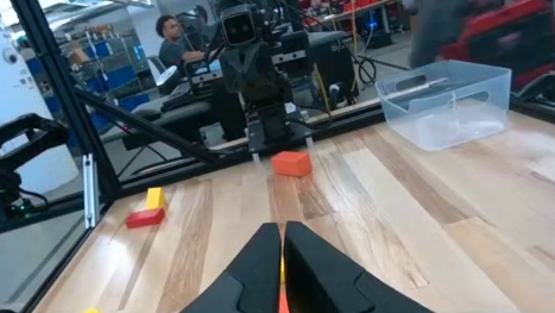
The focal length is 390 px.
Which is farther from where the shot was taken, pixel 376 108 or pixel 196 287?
pixel 376 108

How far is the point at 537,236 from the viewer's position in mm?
355

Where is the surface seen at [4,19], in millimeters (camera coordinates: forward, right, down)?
(3754, -2791, -1398)

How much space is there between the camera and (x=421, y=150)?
1.929ft

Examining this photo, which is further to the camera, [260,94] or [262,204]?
[260,94]

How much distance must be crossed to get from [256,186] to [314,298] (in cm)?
56.0

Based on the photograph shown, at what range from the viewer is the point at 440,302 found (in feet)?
1.018

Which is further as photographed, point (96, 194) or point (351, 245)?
point (96, 194)

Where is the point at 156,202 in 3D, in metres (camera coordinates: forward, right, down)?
(0.655, -0.212, 0.081)

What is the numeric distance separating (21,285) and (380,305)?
2958mm

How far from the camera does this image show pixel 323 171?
0.614 metres

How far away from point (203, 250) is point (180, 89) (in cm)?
95.2

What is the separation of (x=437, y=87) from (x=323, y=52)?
0.492m

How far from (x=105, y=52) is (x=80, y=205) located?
13.821ft

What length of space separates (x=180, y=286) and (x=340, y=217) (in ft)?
0.674

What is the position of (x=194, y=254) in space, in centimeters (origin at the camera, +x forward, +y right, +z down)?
(48.1, -10.7, 12.4)

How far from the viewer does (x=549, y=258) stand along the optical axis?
326mm

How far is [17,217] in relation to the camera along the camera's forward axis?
774 millimetres

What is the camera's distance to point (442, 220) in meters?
0.413

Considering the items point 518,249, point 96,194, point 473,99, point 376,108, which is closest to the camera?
point 518,249

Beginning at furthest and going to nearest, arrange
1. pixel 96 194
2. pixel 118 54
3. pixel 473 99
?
pixel 118 54
pixel 96 194
pixel 473 99

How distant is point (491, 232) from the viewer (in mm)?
375

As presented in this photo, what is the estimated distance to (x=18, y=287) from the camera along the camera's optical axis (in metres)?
2.329
